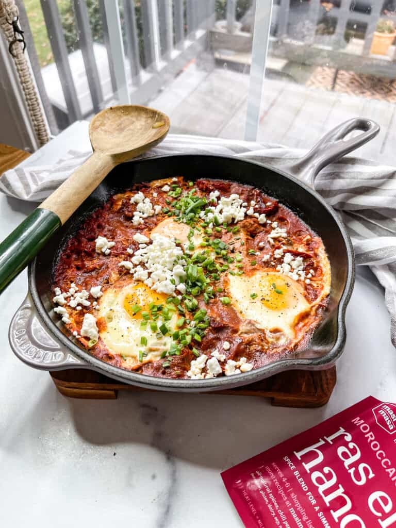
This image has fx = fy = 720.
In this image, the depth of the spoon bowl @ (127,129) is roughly 69.5 cm.
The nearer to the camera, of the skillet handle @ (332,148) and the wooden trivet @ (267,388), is the wooden trivet.
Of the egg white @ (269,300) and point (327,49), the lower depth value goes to the egg white @ (269,300).
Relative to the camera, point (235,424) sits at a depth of 54.3 cm.
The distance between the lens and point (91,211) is 65.7 cm.
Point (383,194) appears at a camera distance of 65.9 cm.
